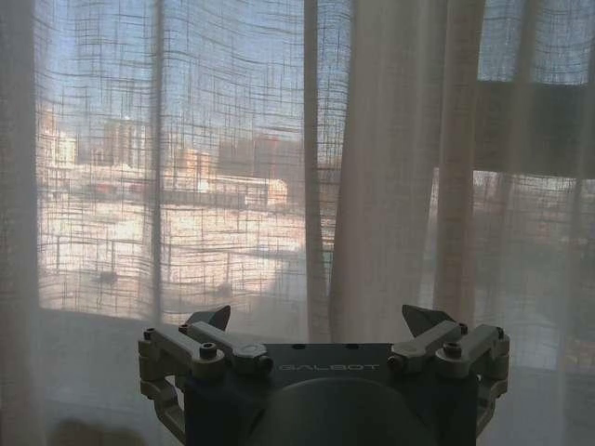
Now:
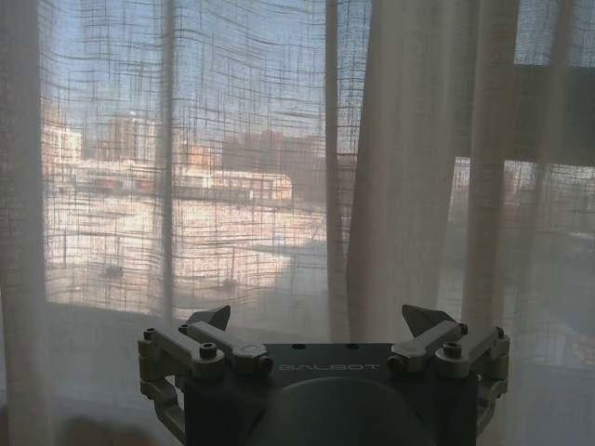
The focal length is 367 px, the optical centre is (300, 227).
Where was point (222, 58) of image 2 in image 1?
[209, 76]
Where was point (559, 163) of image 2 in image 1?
[525, 176]
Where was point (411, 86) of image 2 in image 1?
[386, 104]
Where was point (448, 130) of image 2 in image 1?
[421, 145]
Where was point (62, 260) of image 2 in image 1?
[55, 267]
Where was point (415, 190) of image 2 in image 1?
[390, 200]
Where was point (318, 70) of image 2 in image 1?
[300, 87]
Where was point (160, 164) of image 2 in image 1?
[149, 177]
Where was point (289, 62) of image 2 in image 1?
[273, 80]
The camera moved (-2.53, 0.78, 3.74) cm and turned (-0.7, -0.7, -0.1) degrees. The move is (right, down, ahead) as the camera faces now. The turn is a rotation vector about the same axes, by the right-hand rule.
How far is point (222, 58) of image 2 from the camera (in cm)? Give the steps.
Same point in image 1: (209, 76)
Lens distortion: small
With the camera's turn undone = (209, 76) rotated by (0.7, 0.7, 0.1) degrees = (214, 71)
Shift in y = 71 - 58 = 13 px
Pixels from centre = 71 - 227 = -156 px
Depth = (focal length × move down - pixels from centre × move ahead) / shift = (367 × 0.78 - (-156) × 3.74) / 13 = (286.26 - (-583.44)) / 13 = 869.7 / 13 = 66.9 cm
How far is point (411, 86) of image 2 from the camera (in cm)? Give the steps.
Same point in image 1: (386, 104)
Lens distortion: small
With the camera's turn undone = (386, 104) rotated by (0.7, 0.7, 0.1) degrees = (391, 99)
Shift in x = 391 - 411 = -20 px
Pixels from centre = 391 - 300 = 91 px
Depth = (focal length × move right - pixels from centre × move ahead) / shift = (367 × (-2.53) - 91 × 3.74) / (-20) = (-928.51 - 340.34) / (-20) = -1268.85 / (-20) = 63.4 cm
